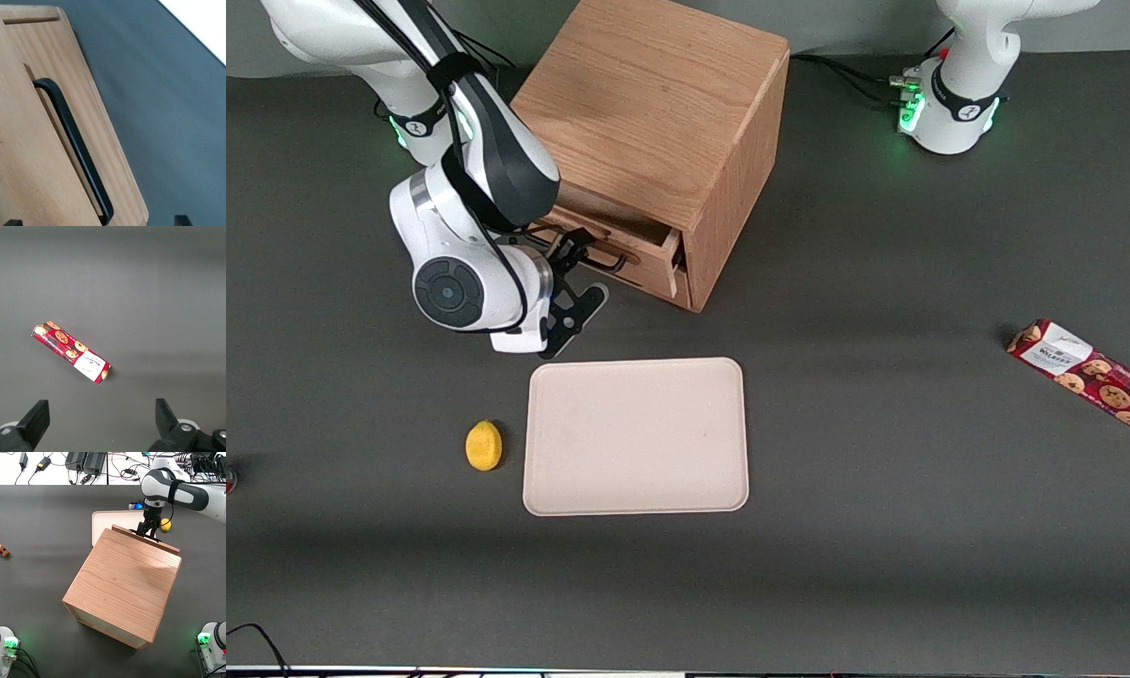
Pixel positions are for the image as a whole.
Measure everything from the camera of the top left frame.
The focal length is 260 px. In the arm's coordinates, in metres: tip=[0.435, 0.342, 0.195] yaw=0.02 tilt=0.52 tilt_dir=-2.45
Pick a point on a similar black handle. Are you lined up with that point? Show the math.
Similar black handle: pixel (78, 151)
Going straight down, the gripper lands at: (171, 107)
Offset right in the picture: about -0.060 m
Offset up in the picture: about -0.007 m
Picture right, in the arm's axes = (cos(yaw), sin(yaw)) = (cos(0.02), sin(0.02)) = (1.000, 0.020)
Picture up, in the arm's axes = (-sin(yaw), cos(yaw)) = (-0.020, 1.000)
Move = offset right * picture right + offset up * picture up = -0.060 * (1.000, 0.020) + (-0.007) * (-0.020, 1.000) = (-0.060, -0.008) m
Target = tip + move = (0.435, 0.342) + (-0.060, -0.008) = (0.375, 0.334) m
Length of the move = sqrt((-0.060)^2 + (-0.008)^2) = 0.061 m
Lined up (within 0.02 m)? 0.061 >= 0.02, so no
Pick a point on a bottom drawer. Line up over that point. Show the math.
Bottom drawer: pixel (89, 125)
Going straight down, the gripper lands at: (171, 107)
Offset right in the picture: about -0.090 m
Offset up in the picture: about -0.016 m
Picture right, in the arm's axes = (cos(yaw), sin(yaw)) = (cos(0.02), sin(0.02)) = (1.000, 0.020)
Picture up, in the arm's axes = (-sin(yaw), cos(yaw)) = (-0.020, 1.000)
Move = offset right * picture right + offset up * picture up = -0.090 * (1.000, 0.020) + (-0.016) * (-0.020, 1.000) = (-0.090, -0.018) m
Target = tip + move = (0.435, 0.342) + (-0.090, -0.018) = (0.345, 0.324) m
Length of the move = sqrt((-0.090)^2 + (-0.018)^2) = 0.092 m
Lined up before moving (within 0.02 m)? 0.092 >= 0.02, so no
